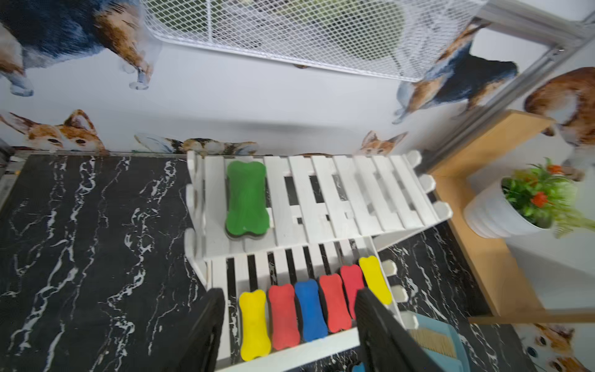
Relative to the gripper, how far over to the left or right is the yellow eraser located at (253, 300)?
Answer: left 5.1 centimeters
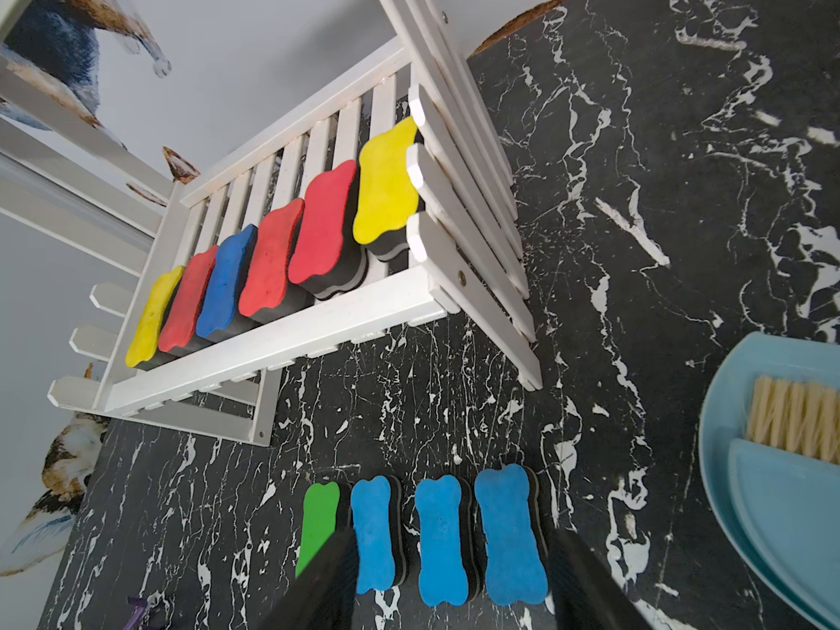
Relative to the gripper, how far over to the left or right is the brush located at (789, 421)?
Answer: right 17.1 centimeters
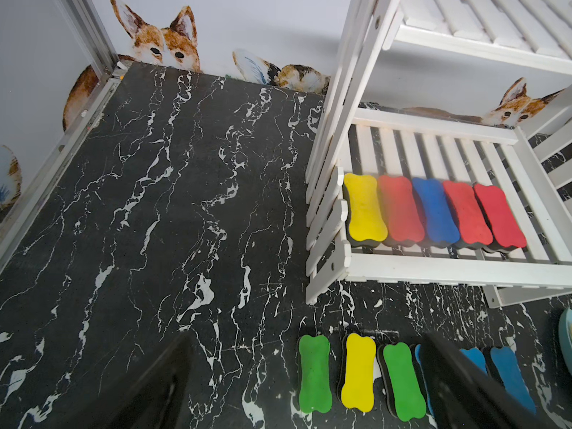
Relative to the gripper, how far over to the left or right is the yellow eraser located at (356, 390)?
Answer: right 5.7 centimeters
